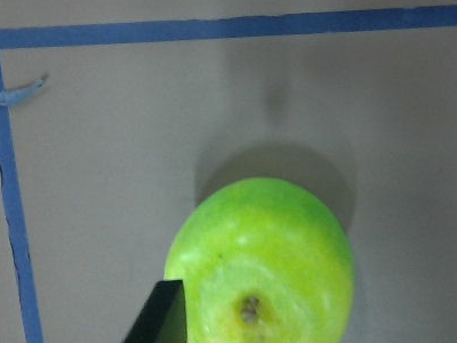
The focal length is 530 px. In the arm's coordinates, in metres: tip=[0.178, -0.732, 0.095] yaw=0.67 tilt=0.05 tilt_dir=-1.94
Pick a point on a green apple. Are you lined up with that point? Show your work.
Green apple: at (259, 257)
Where the gripper would land: (337, 186)
Error right in the image ≈ -0.031 m
Error up in the image ≈ -0.011 m
Image right, in the arm's axes = (cos(yaw), sin(yaw)) = (cos(0.67), sin(0.67)) = (0.784, 0.621)
Image up, in the arm's axes = (-sin(yaw), cos(yaw)) = (-0.621, 0.784)
Move = error right × image right + error up × image up = -0.031 × (0.784, 0.621) + (-0.011) × (-0.621, 0.784) = (-0.017, -0.028) m
Target = tip + move = (0.178, -0.732) + (-0.017, -0.028) = (0.161, -0.760) m
Length of the move = √((-0.017)² + (-0.028)²) = 0.033 m
Lined up (within 0.02 m)? 0.033 ≥ 0.02, so no
